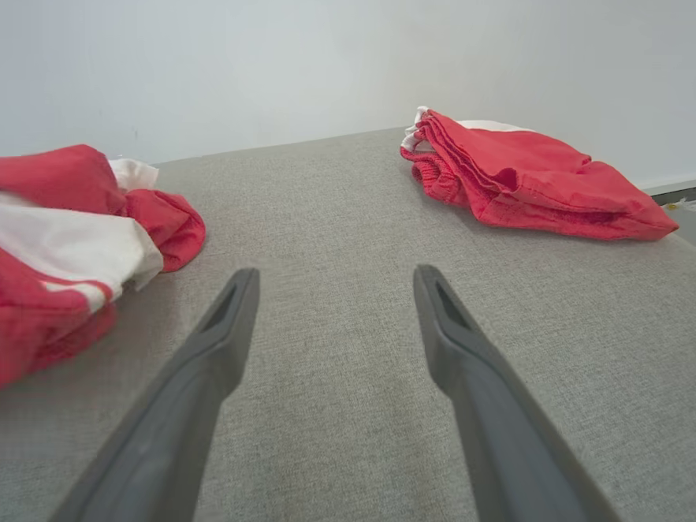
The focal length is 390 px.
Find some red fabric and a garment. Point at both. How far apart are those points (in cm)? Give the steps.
Red fabric: pixel (529, 184), depth ≈ 25.0 cm
Garment: pixel (60, 215), depth ≈ 18.0 cm
Gap in the image plane ≈ 25.6 cm
Depth gap = 25.0 - 18.0 = 7.0 cm
Total distance = √(gap in the image plane² + depth gap²) = √(25.6² + 7.0²) = 26.5 cm
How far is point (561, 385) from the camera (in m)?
0.192
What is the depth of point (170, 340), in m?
0.215
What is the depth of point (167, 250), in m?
0.258
